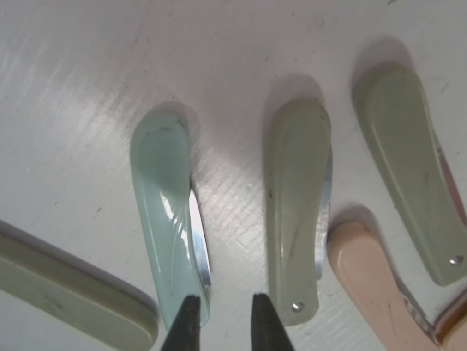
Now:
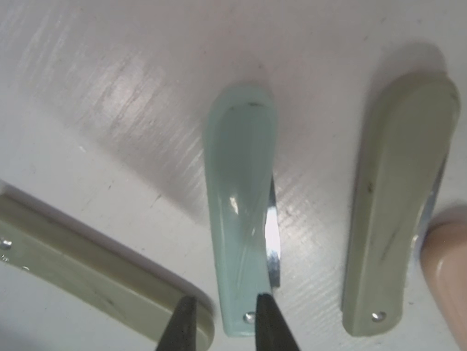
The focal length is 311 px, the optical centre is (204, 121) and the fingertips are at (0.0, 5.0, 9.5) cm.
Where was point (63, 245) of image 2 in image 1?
[15, 256]
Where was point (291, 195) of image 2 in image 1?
[213, 203]
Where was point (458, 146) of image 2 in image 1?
[342, 157]
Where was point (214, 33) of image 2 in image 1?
[133, 72]
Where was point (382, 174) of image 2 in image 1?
[278, 183]
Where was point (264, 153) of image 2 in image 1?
[180, 169]
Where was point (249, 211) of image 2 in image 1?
[176, 218]
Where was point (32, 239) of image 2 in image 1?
out of view
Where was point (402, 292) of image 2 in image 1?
[315, 284]
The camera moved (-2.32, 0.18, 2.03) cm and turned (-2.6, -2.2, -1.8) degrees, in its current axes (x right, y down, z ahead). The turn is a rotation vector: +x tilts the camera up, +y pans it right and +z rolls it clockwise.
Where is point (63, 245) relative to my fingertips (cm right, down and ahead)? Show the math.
Same point in image 1: (15, 256)
Lens distortion: small
Corrected for the turn = (15, 256) rotated by (2.6, 2.2, 1.8) degrees = (30, 231)
Parallax in x = 30 - 63 = -33 px
Pixels from centre = 30 - 204 = -174 px
Depth = (focal length * move right - pixels from centre * move ahead) / parallax = (311 * (-2.32) - (-174) * 2.03) / (-33) = (-721.52 - (-353.22)) / (-33) = -368.3 / (-33) = 11.2 cm
Right of the camera: about -5.1 cm
Down from the camera: about 4.2 cm
Offset = (right, down, depth) - fingertips = (-5.1, 4.2, 11.2) - (0.0, 5.0, 9.5) = (-5.1, -0.8, 1.7) cm
If I closed now, would that point be between the fingertips? no
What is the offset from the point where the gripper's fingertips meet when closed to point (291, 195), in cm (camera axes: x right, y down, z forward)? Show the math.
Same point in image 1: (213, 203)
Lens distortion: small
Corrected for the turn = (213, 203) rotated by (2.6, 2.2, 1.8) degrees = (222, 189)
Parallax in x = 222 - 291 = -69 px
Pixels from centre = 222 - 204 = 18 px
Depth = (focal length * move right - pixels from centre * move ahead) / parallax = (311 * (-2.32) - 18 * 2.03) / (-69) = (-721.52 - 36.54) / (-69) = -758.06 / (-69) = 11.0 cm
Right of the camera = (x - centre x) * depth / focal length = (291 - 204) * 11.0 / 311 = 3.1 cm
Down from the camera = (y - centre y) * depth / focal length = (195 - 121) * 11.0 / 311 = 2.6 cm
Offset = (right, down, depth) - fingertips = (3.1, 2.6, 11.0) - (0.0, 5.0, 9.5) = (3.1, -2.4, 1.5) cm
If I closed now, would that point be between the fingertips? no
